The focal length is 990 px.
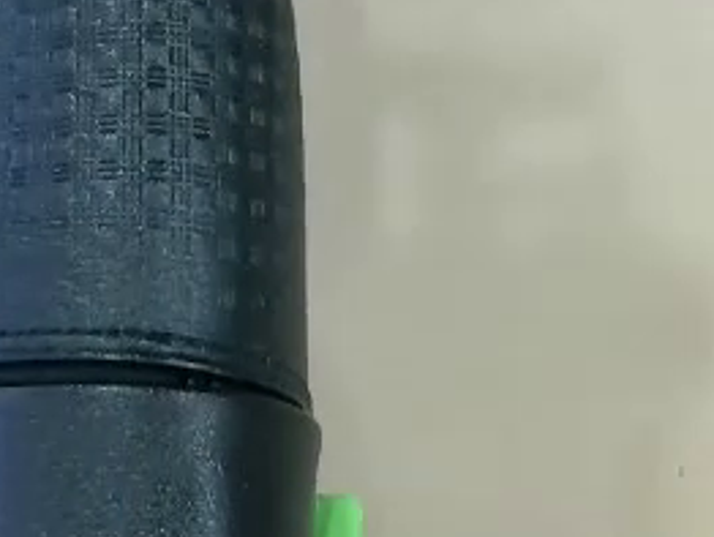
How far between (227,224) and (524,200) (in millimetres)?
204

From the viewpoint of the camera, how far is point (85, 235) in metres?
0.110

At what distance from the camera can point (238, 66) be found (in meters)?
0.121

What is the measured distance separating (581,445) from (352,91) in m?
0.137

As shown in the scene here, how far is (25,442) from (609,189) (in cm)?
23.9

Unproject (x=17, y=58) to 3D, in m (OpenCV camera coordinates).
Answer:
(-0.040, -0.025, 0.112)

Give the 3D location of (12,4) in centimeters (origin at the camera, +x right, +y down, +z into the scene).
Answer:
(-4.2, -3.3, 11.3)

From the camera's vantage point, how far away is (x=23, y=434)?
0.344 ft

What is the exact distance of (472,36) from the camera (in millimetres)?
303

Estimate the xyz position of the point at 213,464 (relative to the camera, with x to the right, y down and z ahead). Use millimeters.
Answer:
(-16, 22, 110)

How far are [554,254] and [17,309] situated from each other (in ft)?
0.746

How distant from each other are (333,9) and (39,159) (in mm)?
206

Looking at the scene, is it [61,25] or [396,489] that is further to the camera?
[396,489]

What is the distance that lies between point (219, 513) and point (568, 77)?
22.9 centimetres

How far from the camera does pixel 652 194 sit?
308 mm

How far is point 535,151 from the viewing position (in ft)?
1.008

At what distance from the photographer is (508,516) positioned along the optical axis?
1.062 feet

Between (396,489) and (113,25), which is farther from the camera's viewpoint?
(396,489)

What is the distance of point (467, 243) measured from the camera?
1.023ft

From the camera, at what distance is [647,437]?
1.047ft
